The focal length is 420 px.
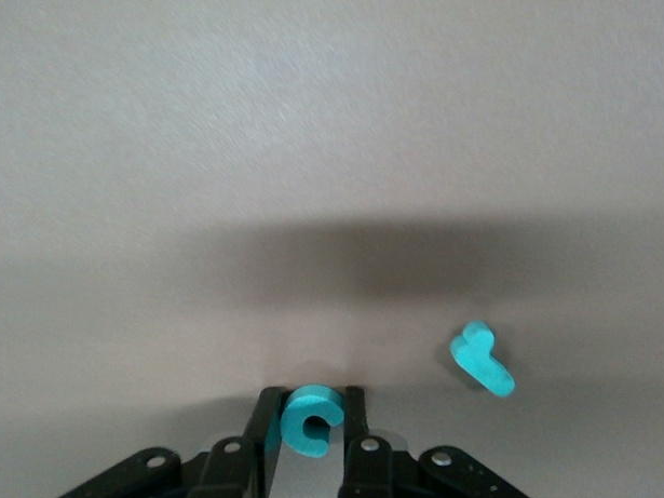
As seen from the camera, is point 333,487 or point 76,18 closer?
point 76,18

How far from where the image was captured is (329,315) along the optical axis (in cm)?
14.9

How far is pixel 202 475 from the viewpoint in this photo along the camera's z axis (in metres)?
0.101

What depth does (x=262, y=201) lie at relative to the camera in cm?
14.3

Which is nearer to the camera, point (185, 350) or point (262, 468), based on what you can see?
point (262, 468)

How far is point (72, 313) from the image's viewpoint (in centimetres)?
15.2

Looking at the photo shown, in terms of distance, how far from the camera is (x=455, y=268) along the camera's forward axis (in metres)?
0.145

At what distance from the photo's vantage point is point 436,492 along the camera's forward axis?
0.334ft

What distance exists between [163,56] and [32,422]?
0.473 ft

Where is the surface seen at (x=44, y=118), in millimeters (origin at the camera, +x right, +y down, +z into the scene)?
(-96, -44, 140)

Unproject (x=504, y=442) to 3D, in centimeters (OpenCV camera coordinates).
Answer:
(6.6, 7.4, 15.6)

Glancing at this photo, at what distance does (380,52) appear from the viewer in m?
0.134

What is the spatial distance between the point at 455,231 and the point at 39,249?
0.146 metres

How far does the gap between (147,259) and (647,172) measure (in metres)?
0.173

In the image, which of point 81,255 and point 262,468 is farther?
point 81,255

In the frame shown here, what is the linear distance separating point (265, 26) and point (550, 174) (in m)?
0.105

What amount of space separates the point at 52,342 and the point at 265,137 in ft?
0.358

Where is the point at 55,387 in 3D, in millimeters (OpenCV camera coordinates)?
(-104, 52, 157)

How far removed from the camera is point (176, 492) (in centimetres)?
10.5

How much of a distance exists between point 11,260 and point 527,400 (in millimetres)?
194

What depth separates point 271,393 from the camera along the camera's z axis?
0.501 feet
